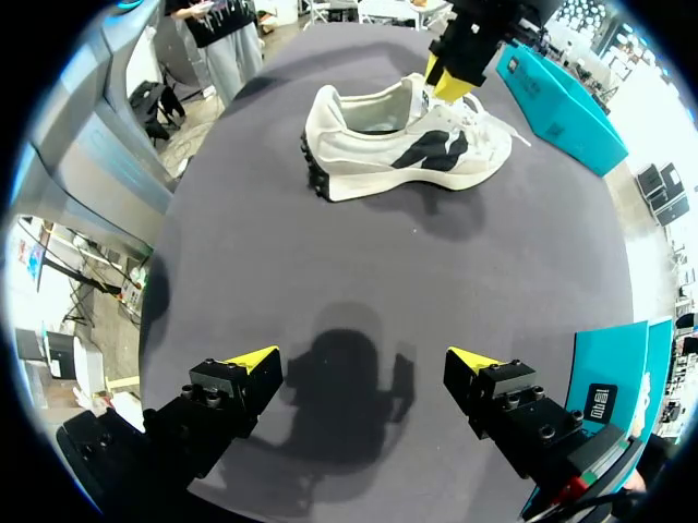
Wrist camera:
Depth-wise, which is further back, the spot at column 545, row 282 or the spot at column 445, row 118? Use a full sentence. Measured from the camera, the farther of the spot at column 545, row 282 and the spot at column 445, row 118 is the spot at column 545, row 282.
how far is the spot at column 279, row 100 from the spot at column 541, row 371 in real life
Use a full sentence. Between the spot at column 541, row 371 and the spot at column 279, row 100, the distance is 59.4cm.
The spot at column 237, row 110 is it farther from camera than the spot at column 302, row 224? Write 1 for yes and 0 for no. 1
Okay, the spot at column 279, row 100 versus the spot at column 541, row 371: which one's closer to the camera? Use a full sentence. Of the two, the spot at column 279, row 100 and the spot at column 541, row 371, the one nearest the camera is the spot at column 541, row 371.
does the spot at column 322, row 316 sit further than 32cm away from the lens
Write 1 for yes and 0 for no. 0
